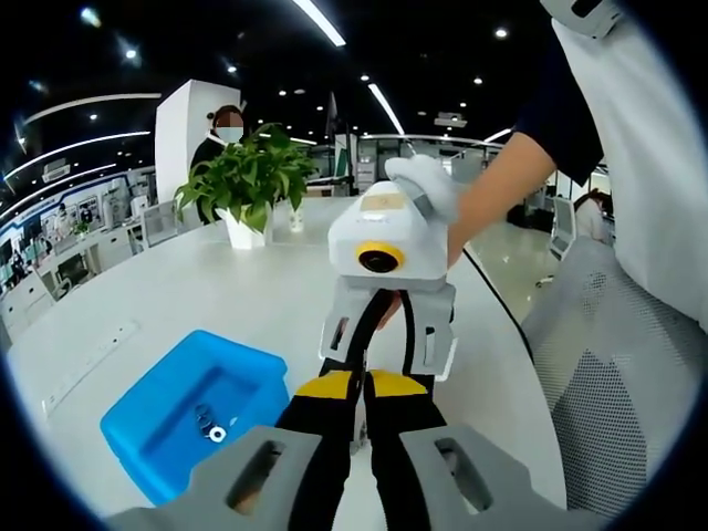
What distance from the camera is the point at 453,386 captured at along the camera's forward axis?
19.7cm

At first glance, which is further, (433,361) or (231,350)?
(231,350)

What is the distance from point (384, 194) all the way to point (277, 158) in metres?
0.49

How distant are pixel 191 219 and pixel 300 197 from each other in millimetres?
2476

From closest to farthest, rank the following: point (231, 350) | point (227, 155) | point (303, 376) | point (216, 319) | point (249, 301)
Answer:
point (231, 350) < point (303, 376) < point (216, 319) < point (249, 301) < point (227, 155)

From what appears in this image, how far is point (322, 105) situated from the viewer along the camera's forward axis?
13.199 ft

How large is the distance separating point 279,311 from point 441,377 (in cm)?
26.4

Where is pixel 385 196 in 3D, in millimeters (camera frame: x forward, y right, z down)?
(130, 15, -40)

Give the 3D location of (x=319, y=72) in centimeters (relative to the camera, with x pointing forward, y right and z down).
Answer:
(269.5, -62.0, -304.7)

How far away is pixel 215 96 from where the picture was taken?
7.184 ft

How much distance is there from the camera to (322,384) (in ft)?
0.31

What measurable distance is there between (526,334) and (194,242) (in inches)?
38.60

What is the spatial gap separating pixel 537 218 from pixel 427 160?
5.55 meters

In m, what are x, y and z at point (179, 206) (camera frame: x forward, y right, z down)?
(0.429, -0.432, -0.145)

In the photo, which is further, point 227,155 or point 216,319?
point 227,155

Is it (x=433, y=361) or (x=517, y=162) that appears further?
(x=517, y=162)

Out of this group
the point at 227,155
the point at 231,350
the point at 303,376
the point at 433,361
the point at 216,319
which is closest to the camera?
the point at 433,361

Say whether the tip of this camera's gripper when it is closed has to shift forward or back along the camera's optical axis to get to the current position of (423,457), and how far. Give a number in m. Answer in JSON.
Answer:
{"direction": "back", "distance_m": 0.073}

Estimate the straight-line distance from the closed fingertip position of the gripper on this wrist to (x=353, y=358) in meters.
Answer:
0.04

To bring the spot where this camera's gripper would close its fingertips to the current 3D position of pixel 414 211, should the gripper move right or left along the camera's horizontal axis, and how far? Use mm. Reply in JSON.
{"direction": "right", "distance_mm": 26}

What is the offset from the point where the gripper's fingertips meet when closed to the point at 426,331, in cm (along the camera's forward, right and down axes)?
(3.2, 4.2, -1.5)

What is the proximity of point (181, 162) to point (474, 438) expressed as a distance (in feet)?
11.20

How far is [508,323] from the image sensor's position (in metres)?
0.28

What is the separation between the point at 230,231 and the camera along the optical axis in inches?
23.47

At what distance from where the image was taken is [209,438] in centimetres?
12.9

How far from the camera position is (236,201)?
0.48 m

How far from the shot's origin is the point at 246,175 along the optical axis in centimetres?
44.0
